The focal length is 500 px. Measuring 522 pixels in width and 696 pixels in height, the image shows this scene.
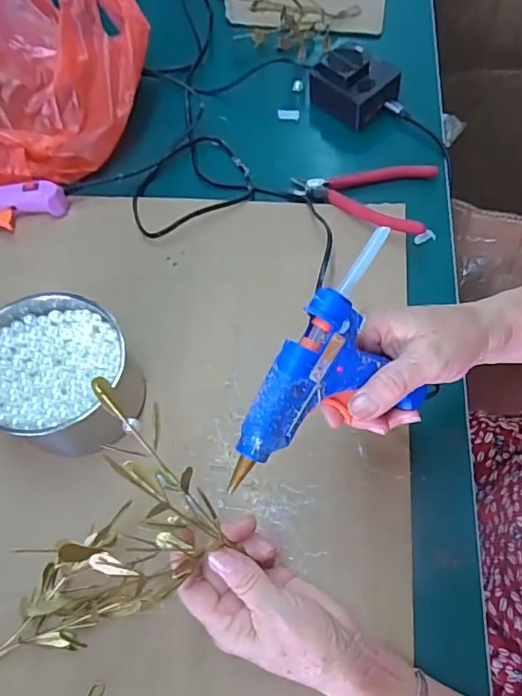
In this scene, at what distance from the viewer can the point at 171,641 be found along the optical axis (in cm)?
34.5

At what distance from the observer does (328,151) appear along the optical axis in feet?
2.072

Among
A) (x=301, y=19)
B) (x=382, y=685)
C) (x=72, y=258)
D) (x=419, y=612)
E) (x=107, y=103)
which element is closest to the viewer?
(x=382, y=685)

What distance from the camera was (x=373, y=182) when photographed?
1.852 ft

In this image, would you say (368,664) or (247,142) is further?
(247,142)

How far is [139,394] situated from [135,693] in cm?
23.8

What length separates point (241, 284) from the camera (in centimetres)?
51.5

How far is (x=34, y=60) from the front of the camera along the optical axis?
2.065 feet

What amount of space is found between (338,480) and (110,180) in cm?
39.4

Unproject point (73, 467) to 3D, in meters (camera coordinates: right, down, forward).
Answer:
(-0.154, 0.105, 0.432)

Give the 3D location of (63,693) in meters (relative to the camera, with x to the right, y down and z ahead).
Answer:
(-0.141, 0.248, 0.335)

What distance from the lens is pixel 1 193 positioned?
0.568 meters

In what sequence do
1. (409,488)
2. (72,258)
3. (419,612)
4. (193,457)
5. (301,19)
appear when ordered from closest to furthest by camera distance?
1. (419,612)
2. (409,488)
3. (193,457)
4. (72,258)
5. (301,19)

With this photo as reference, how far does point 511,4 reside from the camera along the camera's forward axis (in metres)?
0.881

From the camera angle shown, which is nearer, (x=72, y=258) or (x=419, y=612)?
(x=419, y=612)

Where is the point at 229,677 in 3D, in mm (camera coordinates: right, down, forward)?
(-24, 240, 327)

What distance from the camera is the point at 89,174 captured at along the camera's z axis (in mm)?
608

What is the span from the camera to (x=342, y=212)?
53.6 cm

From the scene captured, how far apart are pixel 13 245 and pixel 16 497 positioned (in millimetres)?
261

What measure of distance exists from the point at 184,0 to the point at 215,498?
656 millimetres

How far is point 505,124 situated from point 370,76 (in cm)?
55.7

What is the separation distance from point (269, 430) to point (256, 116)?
0.494 meters
